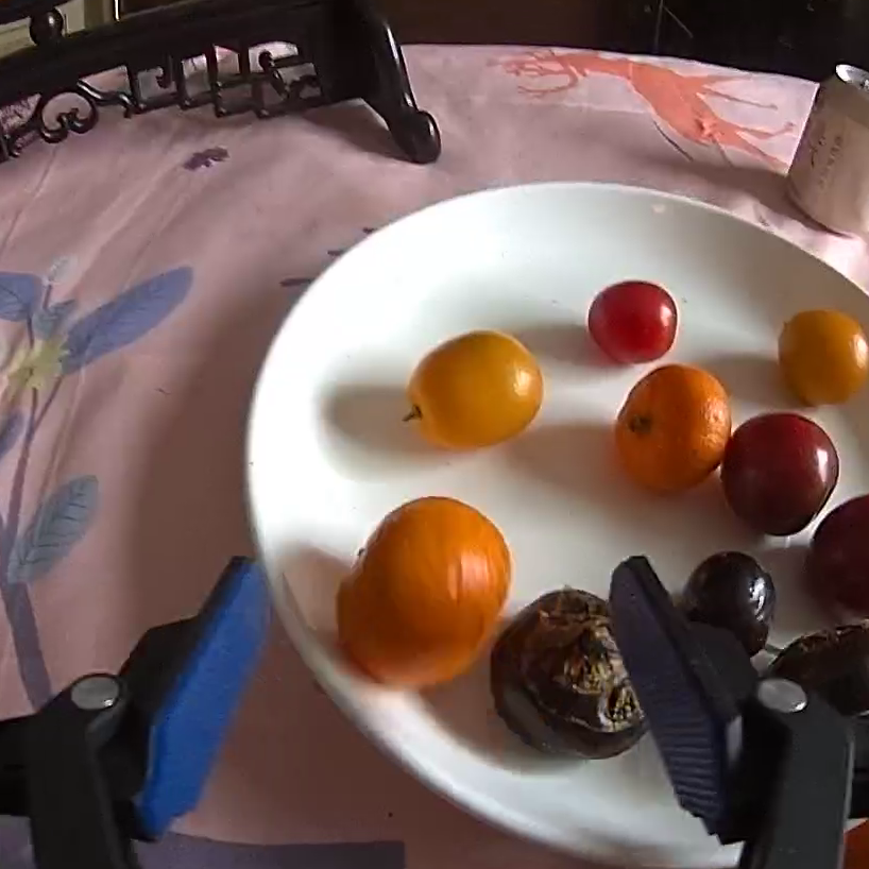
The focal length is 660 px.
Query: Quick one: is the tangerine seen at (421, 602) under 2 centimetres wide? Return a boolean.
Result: false
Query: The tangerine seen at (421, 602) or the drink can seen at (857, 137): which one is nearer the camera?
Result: the tangerine
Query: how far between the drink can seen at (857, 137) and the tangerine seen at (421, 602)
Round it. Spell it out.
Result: thirty-three centimetres
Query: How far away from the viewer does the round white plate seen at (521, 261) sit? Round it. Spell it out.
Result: twenty-six centimetres
